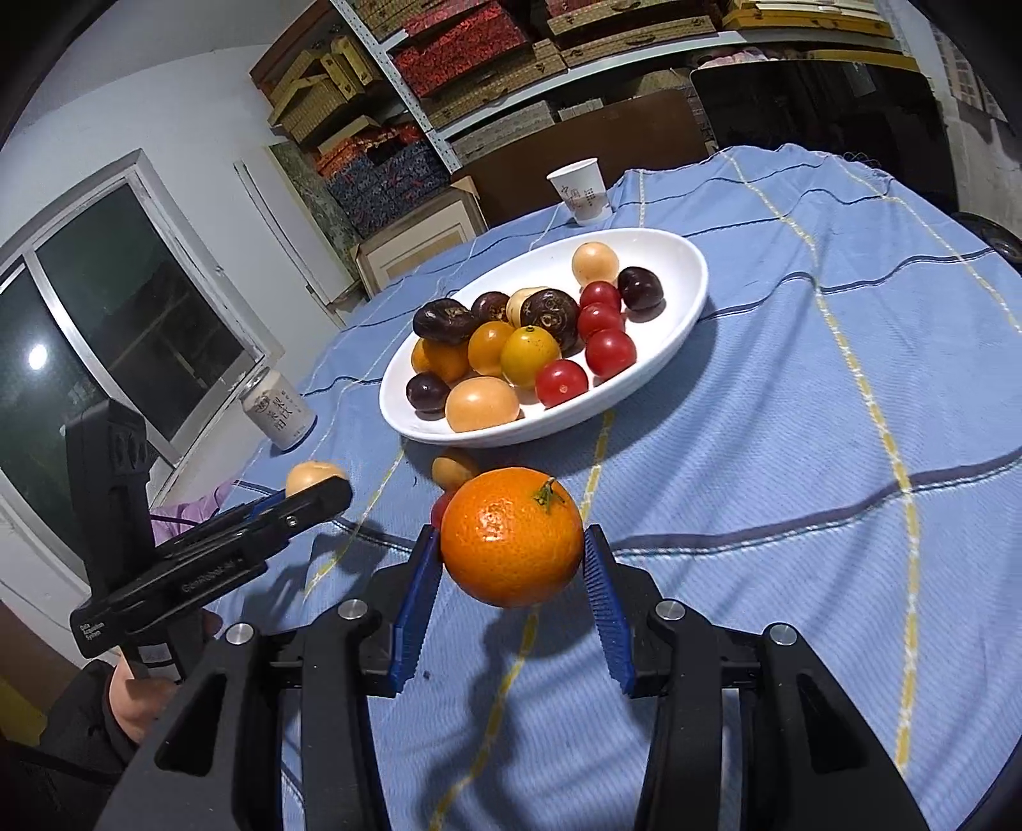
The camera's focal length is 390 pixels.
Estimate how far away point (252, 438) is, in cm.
120.6
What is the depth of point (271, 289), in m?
1.25
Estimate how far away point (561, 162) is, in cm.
108.8
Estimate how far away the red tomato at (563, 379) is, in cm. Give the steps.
Real size ≈ 2.8 cm
Endpoints: (536, 392), (584, 370)
Size in the image = √((584 - 536)² + (392 - 370)²) = 53 px
Depth = focal length · real size / size in the image = 390 · 2.8 / 53 = 20.6 cm
